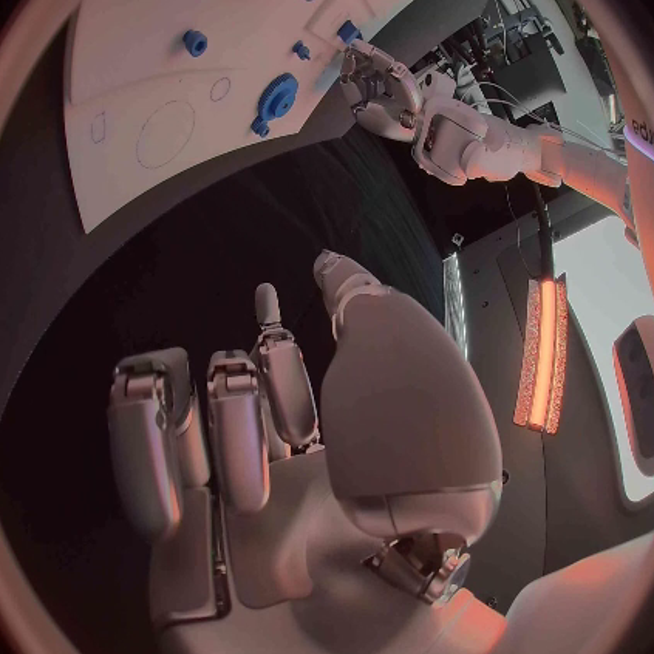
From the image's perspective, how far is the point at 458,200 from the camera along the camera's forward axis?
7.380ft

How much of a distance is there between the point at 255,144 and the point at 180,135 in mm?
194

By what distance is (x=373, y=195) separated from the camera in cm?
166.1

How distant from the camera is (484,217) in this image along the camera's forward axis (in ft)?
7.25

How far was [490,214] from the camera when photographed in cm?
215.2

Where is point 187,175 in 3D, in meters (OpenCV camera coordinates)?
(-0.184, -0.162, 0.213)

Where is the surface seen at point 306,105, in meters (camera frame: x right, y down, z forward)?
(-0.035, -0.319, 0.295)

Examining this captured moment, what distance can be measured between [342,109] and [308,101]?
0.23 m

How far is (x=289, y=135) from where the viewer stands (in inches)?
14.63

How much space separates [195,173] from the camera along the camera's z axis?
8.86 inches

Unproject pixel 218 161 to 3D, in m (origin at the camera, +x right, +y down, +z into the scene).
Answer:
(-0.163, -0.201, 0.253)

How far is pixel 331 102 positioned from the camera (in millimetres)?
372

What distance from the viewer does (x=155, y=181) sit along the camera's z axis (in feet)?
0.52

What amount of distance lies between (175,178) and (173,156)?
0.05 meters

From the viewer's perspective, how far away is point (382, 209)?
1736mm
